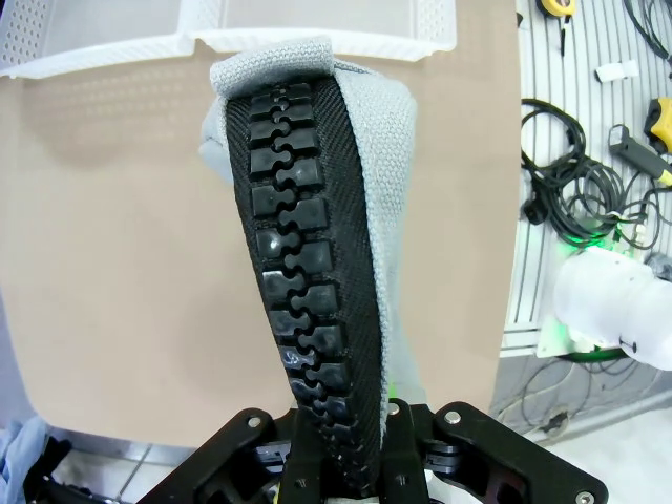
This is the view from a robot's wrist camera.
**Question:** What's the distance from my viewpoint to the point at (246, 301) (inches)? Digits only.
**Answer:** 14.3

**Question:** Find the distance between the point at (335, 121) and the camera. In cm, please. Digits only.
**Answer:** 6.9

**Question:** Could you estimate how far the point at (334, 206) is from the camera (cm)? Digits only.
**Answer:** 6.8

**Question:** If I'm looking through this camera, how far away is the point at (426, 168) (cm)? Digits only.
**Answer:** 35.7

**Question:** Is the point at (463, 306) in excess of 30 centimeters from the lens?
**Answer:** Yes.

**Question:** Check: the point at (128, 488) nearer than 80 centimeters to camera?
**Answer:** No.

